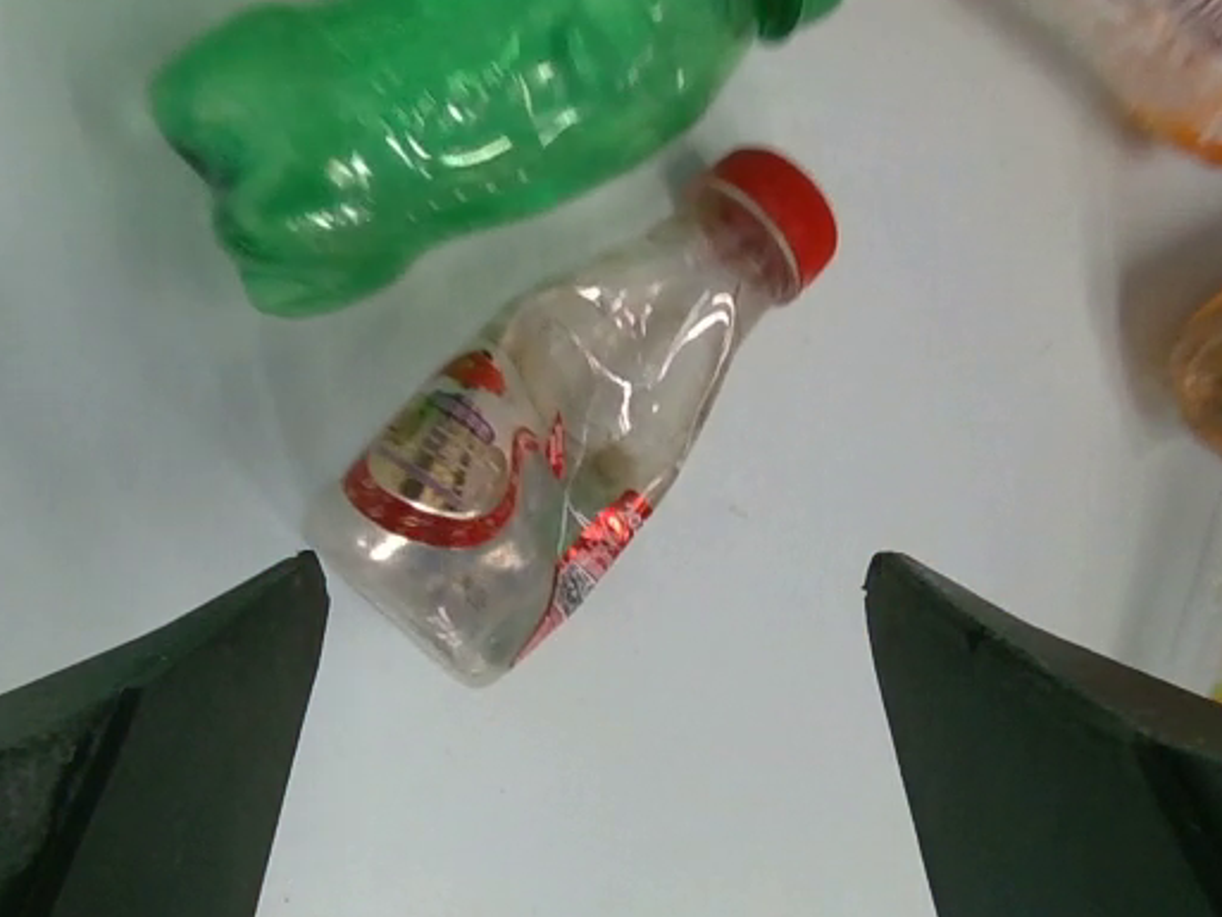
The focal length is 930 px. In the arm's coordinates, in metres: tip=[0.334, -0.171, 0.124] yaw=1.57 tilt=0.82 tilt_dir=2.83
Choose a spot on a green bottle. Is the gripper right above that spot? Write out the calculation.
Green bottle: pixel (413, 113)
Spot straight below the gripper: (514, 522)
Offset right in the image ≈ -0.019 m
Offset up in the image ≈ 0.085 m
Image right, in the arm's axes = (cos(yaw), sin(yaw)) = (cos(1.57), sin(1.57)) = (0.001, 1.000)
Image up, in the arm's axes = (-sin(yaw), cos(yaw)) = (-1.000, 0.001)
Move = offset right × image right + offset up × image up = -0.019 × (0.001, 1.000) + 0.085 × (-1.000, 0.001) = (-0.085, -0.019) m
Target = tip + move = (0.334, -0.171) + (-0.085, -0.019) = (0.249, -0.190) m
Length of the move = √((-0.085)² + (-0.019)²) = 0.087 m
Lined up (within 0.02 m)? 0.087 ≥ 0.02, so no
